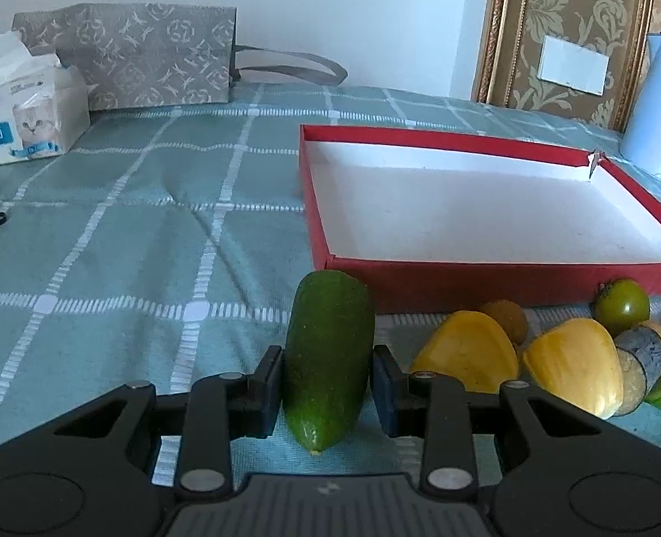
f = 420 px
nearer the camera? the spot at (x=562, y=295) or the spot at (x=186, y=461)
Answer: the spot at (x=186, y=461)
How much distance lies between the spot at (x=440, y=158) and the spot at (x=615, y=171), point to point?
Answer: 196 mm
In this image, which is closer: the spot at (x=221, y=68) or the spot at (x=615, y=171)?
Answer: the spot at (x=615, y=171)
How much distance separates the camera from the spot at (x=242, y=350)?
Answer: 183 mm
What depth does the camera see the spot at (x=440, y=158) at?
Answer: 360 mm
If I'm looking through this camera, how far away is the spot at (x=87, y=164)?
Answer: 322 mm
